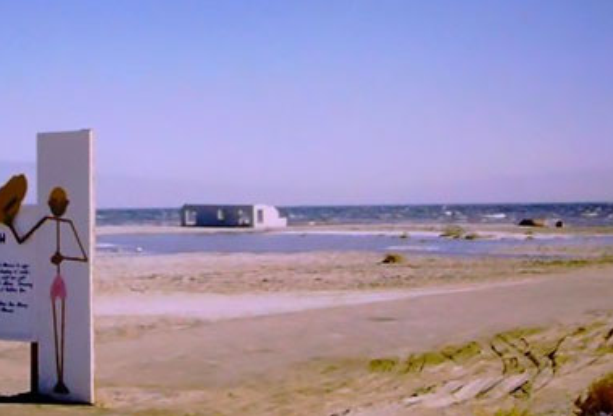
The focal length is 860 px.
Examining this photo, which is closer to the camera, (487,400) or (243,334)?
(487,400)

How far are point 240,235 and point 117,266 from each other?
34.8 meters

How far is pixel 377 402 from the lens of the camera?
10.0 meters

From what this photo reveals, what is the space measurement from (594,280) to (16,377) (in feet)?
57.8

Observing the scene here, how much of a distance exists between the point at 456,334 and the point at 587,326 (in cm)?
250

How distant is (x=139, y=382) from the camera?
35.7 feet

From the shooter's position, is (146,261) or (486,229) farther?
(486,229)

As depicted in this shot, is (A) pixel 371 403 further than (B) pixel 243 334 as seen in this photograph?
No

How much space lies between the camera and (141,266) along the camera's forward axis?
110 feet

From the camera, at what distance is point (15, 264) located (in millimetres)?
9867

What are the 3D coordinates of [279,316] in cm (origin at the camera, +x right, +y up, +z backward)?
(-56, -215, -1723)

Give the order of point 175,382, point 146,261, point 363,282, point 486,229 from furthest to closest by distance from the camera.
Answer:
point 486,229 → point 146,261 → point 363,282 → point 175,382

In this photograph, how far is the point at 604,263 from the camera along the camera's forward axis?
34139 mm

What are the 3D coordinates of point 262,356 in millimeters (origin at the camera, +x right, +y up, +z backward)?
(-654, -2186, -12792)

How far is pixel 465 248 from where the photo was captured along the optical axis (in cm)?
4682

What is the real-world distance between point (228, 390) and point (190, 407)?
93cm

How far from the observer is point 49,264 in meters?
9.71

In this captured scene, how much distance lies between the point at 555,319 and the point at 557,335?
187 centimetres

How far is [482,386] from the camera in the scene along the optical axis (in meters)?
10.8

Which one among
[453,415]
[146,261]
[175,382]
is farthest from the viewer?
[146,261]

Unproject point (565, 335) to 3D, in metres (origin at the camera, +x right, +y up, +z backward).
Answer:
(4.19, -2.07, -14.65)

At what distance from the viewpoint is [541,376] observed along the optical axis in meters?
11.4

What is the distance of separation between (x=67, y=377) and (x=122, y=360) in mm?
2808
